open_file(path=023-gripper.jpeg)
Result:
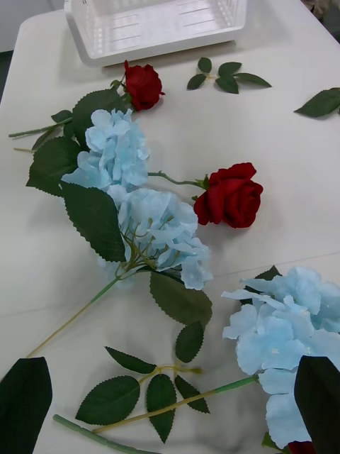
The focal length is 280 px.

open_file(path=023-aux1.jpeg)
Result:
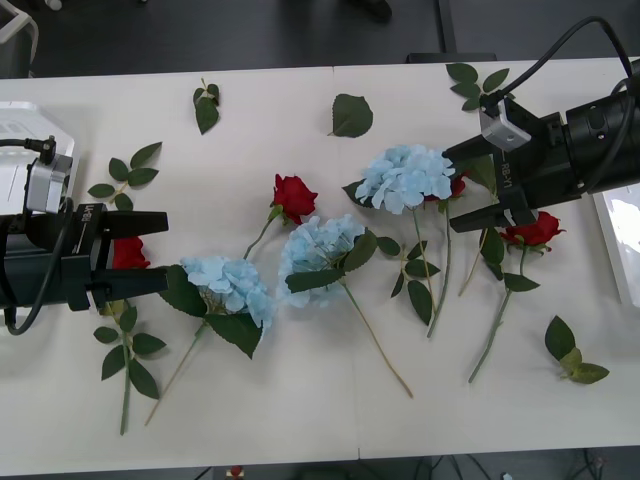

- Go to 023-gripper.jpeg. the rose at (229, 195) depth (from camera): 33.2 centimeters
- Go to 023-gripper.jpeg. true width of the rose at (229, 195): 7.1 centimeters
